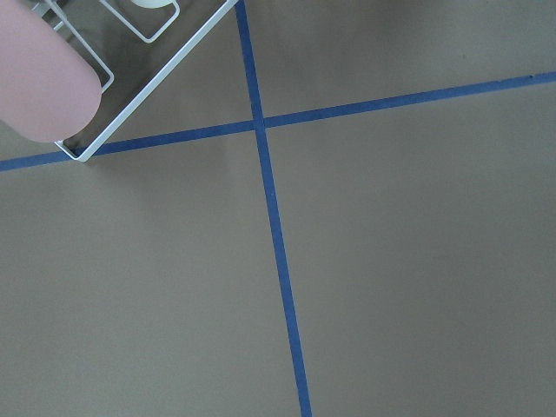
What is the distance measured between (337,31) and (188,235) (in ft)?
0.80

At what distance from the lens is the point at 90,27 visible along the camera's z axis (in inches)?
15.53

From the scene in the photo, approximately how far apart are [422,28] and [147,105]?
278mm

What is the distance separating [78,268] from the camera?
1.274 ft

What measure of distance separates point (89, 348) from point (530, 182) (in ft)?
1.48

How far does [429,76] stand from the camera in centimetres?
39.0

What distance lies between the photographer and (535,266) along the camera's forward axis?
1.261ft

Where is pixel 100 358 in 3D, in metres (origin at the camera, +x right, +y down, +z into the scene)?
(-0.170, 0.141, 0.385)

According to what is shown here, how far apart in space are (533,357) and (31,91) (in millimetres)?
482

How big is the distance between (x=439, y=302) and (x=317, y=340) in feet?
0.40

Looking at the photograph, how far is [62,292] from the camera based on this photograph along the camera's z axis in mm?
388

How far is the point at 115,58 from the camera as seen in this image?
1.290 feet

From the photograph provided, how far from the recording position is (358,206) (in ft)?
1.27

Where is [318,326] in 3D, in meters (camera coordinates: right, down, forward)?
(0.038, 0.110, 0.385)

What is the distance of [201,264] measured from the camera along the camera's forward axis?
387 millimetres

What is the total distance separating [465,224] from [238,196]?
0.717 feet

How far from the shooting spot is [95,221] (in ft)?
1.28

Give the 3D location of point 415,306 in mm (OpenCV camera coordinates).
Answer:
(130, 91, 384)
